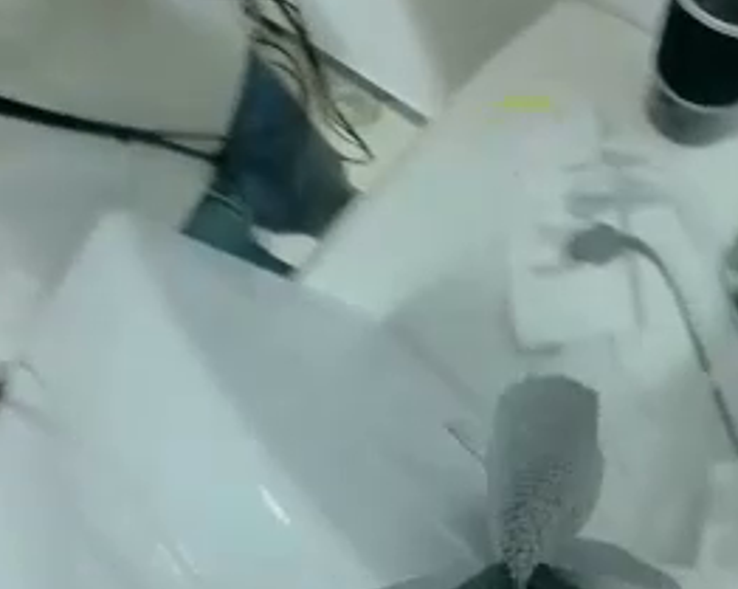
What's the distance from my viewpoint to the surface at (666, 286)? I'd say 10.8 in.
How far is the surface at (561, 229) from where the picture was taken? 12.4 in or so.
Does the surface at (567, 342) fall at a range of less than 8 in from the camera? No
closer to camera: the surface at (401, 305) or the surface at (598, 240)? The surface at (598, 240) is in front.
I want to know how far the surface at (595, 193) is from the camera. 12.2 in, roughly.
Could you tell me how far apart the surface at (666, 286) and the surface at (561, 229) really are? 3.8 in
